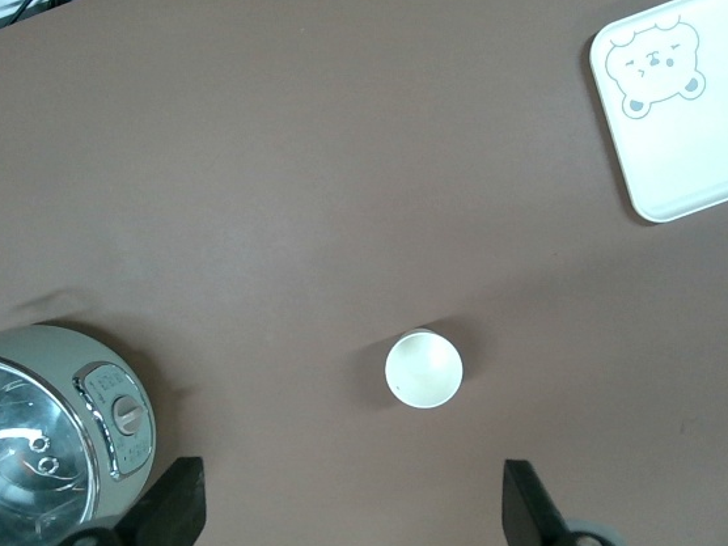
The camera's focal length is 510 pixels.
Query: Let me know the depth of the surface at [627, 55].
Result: about 543 millimeters
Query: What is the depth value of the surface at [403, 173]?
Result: about 569 millimeters
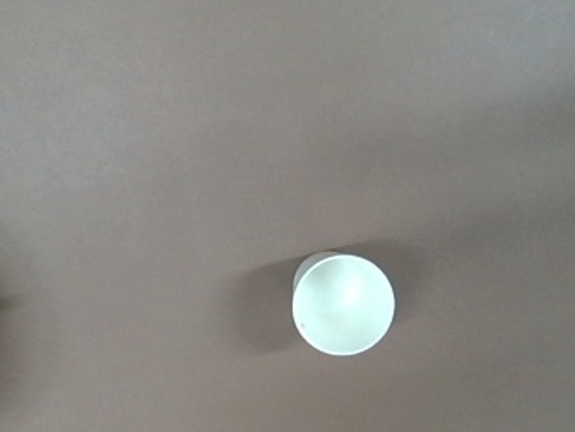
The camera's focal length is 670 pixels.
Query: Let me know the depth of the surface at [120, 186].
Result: about 555 millimeters
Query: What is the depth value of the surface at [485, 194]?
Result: about 590 millimeters
